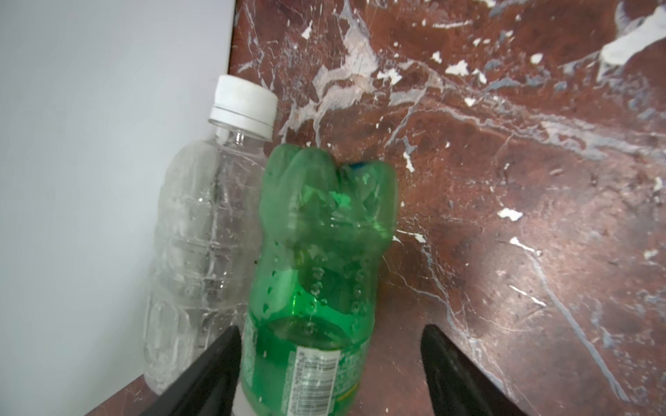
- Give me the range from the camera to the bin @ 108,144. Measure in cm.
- Around 11.0 cm.
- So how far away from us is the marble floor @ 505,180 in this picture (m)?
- 0.106 m or so.
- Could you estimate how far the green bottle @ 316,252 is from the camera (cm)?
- It's 8.5 cm away.
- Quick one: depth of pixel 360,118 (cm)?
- 13.0 cm from the camera.
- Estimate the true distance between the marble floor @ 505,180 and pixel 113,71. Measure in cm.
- I'd say 18.4 cm.
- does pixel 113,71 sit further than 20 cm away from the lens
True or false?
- false
